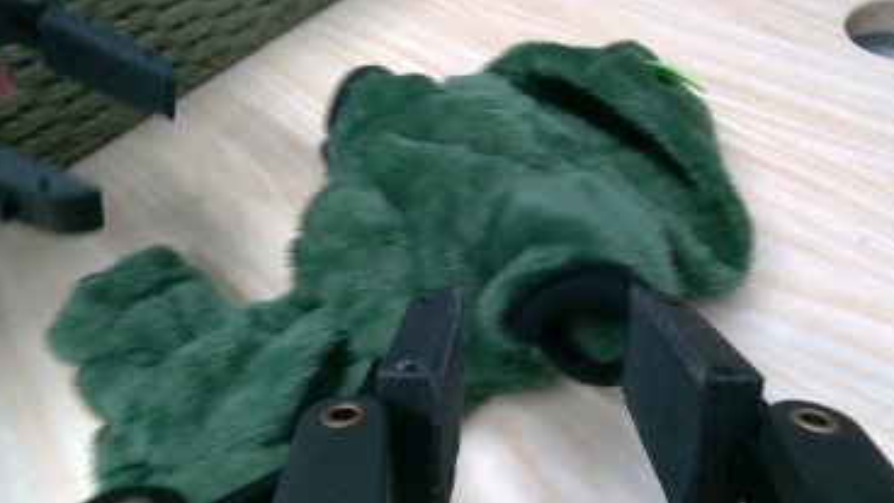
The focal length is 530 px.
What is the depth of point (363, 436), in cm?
6.4
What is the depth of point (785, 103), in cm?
23.4
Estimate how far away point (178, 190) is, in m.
0.266
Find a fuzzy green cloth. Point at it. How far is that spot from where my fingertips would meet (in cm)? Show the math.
Where the fingertips would meet: at (534, 319), depth ≈ 11.2 cm
Fuzzy green cloth: at (530, 168), depth ≈ 16.8 cm
Forward = object depth − fingertip depth = 16.8 − 11.2 = 5.6 cm
Right of the fingertips ≈ 0.3 cm
Down from the fingertips ≈ -4.5 cm
Straight-line distance = √(forward² + right² + down²) = √(5.6² + 0.3² + (-4.5)²) = 7.2 cm
